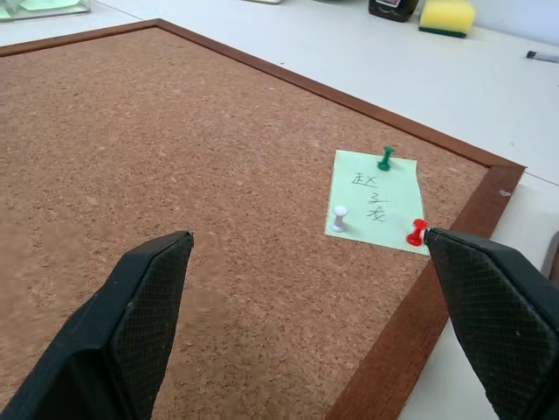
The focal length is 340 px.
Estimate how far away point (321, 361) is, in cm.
11.9
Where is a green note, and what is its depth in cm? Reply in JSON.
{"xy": [375, 201], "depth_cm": 18.4}
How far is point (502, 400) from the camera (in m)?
0.07
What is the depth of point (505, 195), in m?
0.19
